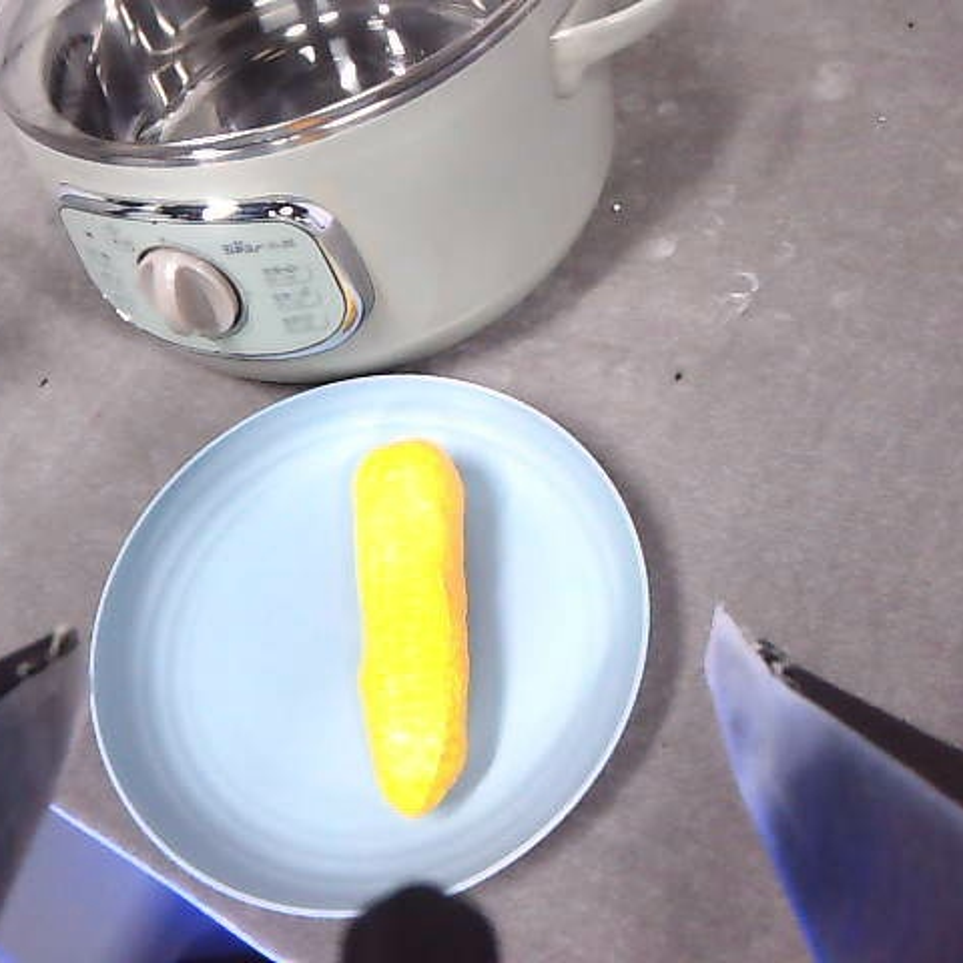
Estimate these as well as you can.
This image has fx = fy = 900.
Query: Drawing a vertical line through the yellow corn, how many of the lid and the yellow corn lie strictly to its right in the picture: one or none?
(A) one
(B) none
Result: B
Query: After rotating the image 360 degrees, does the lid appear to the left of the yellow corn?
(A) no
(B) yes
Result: B
